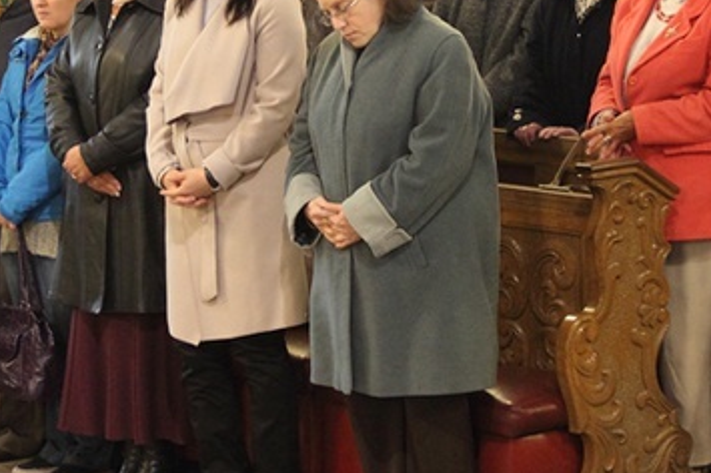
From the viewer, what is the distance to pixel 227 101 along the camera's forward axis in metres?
5.38

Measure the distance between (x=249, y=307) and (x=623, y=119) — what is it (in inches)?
44.9

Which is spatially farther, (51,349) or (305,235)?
(51,349)

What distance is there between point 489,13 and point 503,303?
1.39 meters

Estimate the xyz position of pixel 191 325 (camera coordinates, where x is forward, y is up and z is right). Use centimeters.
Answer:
(545, -24, -45)

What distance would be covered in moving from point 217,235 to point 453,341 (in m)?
0.81

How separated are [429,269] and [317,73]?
63 centimetres

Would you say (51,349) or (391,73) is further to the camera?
(51,349)

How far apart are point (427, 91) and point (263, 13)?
686 mm

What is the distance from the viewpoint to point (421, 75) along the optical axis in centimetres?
496

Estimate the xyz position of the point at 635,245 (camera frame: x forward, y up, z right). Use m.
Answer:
(5.25, -0.02, 0.75)

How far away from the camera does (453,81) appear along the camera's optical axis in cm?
494

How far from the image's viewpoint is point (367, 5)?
500 centimetres

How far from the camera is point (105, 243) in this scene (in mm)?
5756

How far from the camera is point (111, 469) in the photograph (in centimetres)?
627

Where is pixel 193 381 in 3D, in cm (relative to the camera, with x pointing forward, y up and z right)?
(561, -41, -46)

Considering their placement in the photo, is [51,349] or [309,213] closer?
[309,213]

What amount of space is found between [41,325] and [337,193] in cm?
142

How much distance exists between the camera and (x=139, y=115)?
18.6ft

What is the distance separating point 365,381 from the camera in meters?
5.02

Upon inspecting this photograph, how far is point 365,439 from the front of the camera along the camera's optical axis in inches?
205
